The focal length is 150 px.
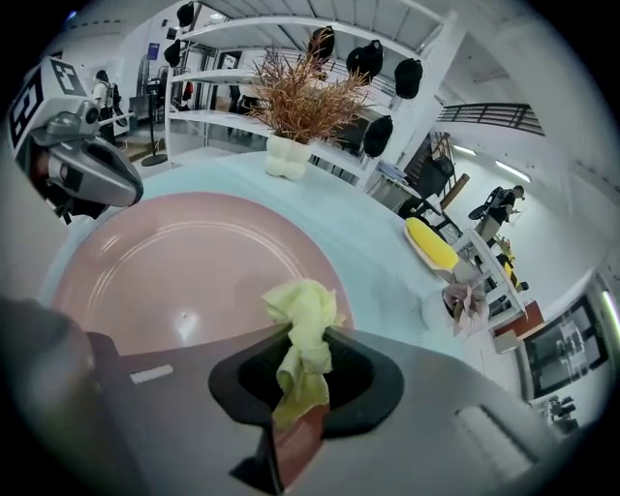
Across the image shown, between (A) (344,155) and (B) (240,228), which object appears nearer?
(B) (240,228)

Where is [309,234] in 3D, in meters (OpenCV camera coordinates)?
(0.001, -0.023, 0.206)

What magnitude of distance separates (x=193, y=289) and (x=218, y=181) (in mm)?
201

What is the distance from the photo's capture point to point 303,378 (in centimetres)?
7.6

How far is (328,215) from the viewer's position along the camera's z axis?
0.841 ft

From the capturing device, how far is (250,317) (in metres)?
0.110

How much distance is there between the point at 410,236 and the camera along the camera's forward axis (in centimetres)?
30.2

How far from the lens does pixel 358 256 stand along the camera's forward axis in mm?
213

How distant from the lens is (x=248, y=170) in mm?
276

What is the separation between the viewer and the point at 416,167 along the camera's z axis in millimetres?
3038

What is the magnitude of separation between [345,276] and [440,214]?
1275 millimetres

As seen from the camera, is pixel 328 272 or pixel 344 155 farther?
pixel 344 155

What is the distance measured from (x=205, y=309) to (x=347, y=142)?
5.732 feet

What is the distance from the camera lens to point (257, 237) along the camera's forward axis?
6.13 inches

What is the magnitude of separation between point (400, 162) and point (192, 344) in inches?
142.09

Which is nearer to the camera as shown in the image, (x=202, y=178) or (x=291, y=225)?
(x=291, y=225)

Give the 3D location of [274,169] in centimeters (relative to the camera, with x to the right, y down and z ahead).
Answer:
(-7.1, -17.0, 27.5)

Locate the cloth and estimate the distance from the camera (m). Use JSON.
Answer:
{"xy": [301, 328], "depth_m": 0.088}
